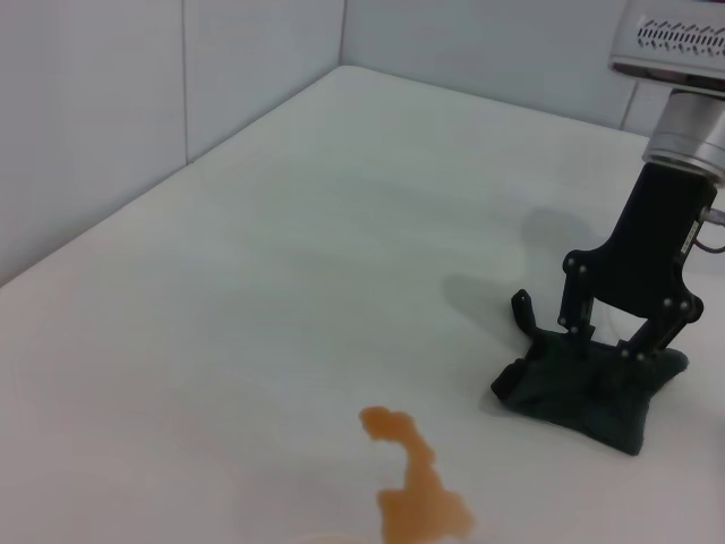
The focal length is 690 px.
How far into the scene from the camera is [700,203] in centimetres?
42.5

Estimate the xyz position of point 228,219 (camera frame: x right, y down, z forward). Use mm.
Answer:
(-113, -50, 614)

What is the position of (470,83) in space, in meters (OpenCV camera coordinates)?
(0.157, -0.260, 0.941)

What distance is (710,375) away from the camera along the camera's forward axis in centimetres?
52.1

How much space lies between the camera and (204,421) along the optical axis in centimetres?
42.4

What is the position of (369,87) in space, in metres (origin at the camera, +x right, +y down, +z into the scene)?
(0.020, -0.251, 0.927)

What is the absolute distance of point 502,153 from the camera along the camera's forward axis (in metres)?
0.804

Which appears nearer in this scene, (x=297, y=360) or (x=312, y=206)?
(x=297, y=360)

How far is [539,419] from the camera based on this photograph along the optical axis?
0.460 meters

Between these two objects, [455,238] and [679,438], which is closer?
[679,438]

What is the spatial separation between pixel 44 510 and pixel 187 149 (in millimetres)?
403

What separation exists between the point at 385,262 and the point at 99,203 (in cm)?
24.6

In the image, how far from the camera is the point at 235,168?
0.693 metres

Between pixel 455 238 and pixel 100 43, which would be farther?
pixel 455 238

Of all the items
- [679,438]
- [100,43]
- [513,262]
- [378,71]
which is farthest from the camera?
[378,71]

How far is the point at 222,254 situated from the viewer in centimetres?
56.9

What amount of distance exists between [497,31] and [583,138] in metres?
0.177

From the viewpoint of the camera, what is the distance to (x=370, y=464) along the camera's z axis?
413 mm

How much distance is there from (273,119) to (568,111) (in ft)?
1.296

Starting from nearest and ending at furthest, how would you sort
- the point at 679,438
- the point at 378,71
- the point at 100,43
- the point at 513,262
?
the point at 679,438 → the point at 100,43 → the point at 513,262 → the point at 378,71

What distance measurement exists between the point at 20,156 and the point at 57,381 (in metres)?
0.165

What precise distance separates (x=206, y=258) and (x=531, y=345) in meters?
0.265

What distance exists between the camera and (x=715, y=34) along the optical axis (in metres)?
0.394
